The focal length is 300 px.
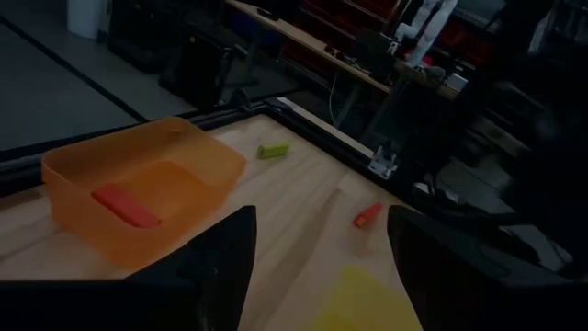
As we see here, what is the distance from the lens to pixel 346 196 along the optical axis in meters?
0.570

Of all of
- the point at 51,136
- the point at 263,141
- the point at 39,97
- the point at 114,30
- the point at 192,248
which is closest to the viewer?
the point at 192,248

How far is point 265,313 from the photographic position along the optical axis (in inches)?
11.93

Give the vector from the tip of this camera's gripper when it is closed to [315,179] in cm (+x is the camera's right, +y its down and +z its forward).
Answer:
(2.7, 0.3, 46.2)

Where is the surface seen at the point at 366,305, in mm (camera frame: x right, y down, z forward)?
(78, 153, 329)

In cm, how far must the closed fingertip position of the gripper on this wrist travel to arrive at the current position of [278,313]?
24.0

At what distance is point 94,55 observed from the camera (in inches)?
97.41

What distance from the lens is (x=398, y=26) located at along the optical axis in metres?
2.416

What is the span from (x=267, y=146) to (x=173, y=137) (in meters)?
0.181

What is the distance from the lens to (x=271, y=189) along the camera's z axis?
0.481 metres

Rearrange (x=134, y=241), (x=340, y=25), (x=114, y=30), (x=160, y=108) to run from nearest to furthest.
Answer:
(x=134, y=241) < (x=160, y=108) < (x=114, y=30) < (x=340, y=25)

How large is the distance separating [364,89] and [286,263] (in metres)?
2.686

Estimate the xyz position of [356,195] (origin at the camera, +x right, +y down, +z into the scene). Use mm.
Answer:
(120, 54, 590)

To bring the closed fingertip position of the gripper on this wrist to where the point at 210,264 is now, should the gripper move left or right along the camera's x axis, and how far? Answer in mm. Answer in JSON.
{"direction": "left", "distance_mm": 29}

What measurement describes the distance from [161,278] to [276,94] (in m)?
3.602

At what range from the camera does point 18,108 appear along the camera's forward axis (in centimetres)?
163.4

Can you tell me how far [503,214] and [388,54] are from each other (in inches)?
88.30

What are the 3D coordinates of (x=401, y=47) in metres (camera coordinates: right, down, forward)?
(0.871, -1.004, 2.458)

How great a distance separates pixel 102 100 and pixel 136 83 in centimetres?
46.0

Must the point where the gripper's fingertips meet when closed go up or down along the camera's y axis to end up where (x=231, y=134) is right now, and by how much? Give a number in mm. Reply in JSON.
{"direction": "up", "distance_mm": 83}

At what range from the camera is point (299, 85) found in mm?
3931

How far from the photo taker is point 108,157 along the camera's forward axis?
33.9 cm

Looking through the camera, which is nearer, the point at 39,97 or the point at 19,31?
the point at 39,97

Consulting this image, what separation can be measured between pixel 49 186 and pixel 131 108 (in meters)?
2.084

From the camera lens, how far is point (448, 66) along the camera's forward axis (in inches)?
99.35

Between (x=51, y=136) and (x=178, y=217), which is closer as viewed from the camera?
(x=178, y=217)
